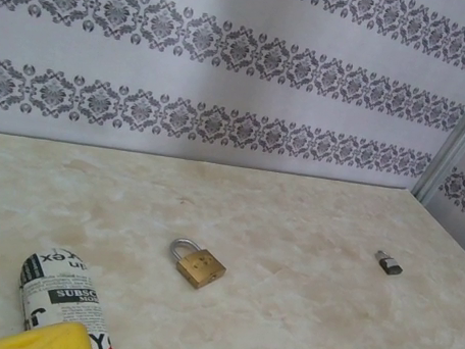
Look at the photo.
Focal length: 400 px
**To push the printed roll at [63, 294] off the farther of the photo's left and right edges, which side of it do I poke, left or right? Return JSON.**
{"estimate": "left"}

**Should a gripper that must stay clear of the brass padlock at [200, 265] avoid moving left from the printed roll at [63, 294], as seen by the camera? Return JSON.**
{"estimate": "no"}

